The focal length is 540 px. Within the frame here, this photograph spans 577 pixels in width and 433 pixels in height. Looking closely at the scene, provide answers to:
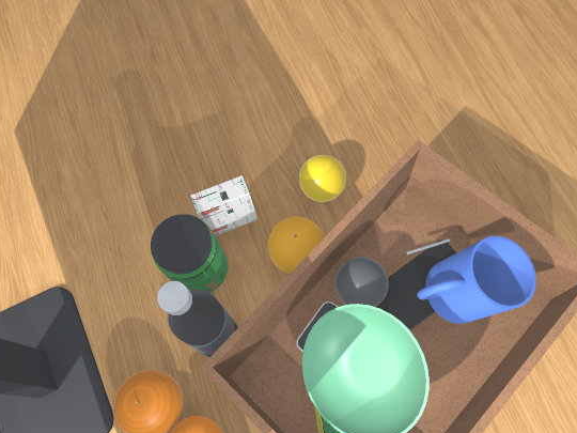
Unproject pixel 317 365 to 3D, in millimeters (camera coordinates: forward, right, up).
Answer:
(634, 35, -176)

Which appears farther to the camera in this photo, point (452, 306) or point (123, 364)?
point (123, 364)

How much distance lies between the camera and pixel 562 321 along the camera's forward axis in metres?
0.585

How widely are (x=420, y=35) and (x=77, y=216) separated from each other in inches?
24.10

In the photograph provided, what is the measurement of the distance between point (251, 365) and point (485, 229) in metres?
0.352

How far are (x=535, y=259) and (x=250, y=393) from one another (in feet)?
1.293

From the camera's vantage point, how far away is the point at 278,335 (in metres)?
0.713

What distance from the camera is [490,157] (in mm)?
793

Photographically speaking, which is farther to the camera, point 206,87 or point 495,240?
point 206,87

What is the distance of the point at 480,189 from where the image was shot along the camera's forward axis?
64.7 centimetres

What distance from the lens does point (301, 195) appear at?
2.589ft

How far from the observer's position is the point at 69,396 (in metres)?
0.692

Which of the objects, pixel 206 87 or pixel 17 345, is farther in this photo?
pixel 206 87

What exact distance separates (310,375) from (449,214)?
0.295 meters

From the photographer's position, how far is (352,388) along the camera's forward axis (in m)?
0.629

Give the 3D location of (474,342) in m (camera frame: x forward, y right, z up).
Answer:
(0.695, 0.240, -0.163)

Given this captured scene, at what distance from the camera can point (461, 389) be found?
675 millimetres
